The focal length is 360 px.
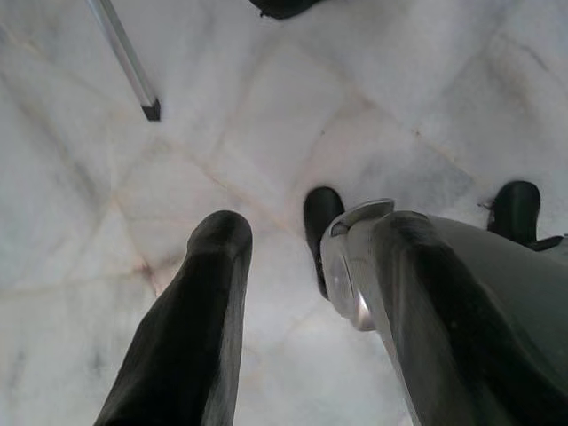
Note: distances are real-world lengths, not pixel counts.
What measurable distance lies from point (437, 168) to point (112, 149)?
1.765 feet

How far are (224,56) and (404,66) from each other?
0.28 metres

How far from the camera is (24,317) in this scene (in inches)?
25.75

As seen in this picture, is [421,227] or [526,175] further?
[526,175]

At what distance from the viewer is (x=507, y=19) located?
541 mm

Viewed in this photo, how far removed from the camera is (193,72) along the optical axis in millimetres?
567

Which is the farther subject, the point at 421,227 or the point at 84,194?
the point at 84,194

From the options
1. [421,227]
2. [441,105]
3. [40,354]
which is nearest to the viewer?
[421,227]

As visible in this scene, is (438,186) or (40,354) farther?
(40,354)

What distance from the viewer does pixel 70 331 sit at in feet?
2.14

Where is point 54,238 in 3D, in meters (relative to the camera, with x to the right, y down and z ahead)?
(-0.407, 0.038, 0.628)

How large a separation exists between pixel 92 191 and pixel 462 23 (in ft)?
2.17

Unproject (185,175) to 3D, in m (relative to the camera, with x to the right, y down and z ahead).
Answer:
(-0.164, -0.069, 0.596)

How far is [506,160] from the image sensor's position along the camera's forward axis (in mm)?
569

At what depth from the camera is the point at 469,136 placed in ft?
1.86

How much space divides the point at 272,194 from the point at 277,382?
0.34m

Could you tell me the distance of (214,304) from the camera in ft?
0.21

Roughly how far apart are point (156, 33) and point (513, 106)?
1.895 ft

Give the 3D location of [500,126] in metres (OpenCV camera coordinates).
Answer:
(0.345, -0.144, 0.564)

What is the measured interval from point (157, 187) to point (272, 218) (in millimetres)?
201

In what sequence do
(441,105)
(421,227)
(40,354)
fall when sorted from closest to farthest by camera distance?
(421,227), (441,105), (40,354)

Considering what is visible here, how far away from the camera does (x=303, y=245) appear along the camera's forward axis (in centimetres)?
60.2

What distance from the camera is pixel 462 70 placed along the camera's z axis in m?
0.55
